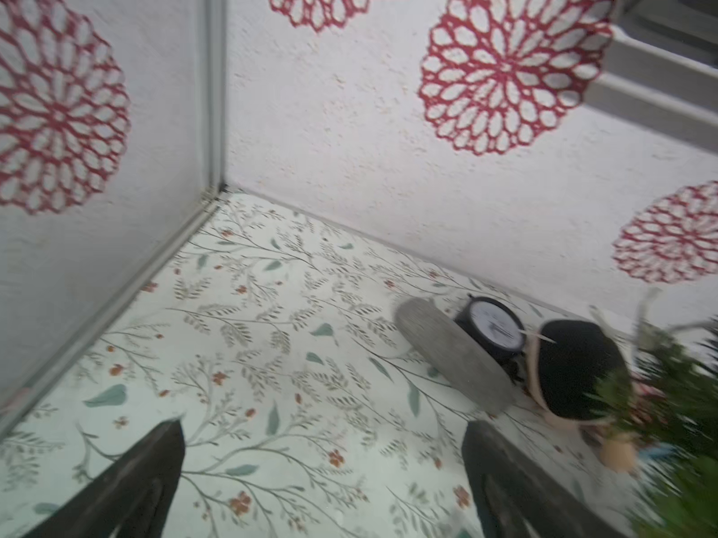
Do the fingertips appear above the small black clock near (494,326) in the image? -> No
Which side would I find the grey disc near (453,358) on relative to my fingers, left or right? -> Right
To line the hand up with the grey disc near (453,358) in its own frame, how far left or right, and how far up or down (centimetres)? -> 14.5 centimetres to the right, 16.5 centimetres down
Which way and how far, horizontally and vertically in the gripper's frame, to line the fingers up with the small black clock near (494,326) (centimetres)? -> 22.1 centimetres to the right, 16.4 centimetres down
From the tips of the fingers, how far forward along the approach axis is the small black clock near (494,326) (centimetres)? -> Approx. 26.6 centimetres
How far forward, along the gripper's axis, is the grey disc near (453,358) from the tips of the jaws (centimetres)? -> Approx. 21.0 centimetres
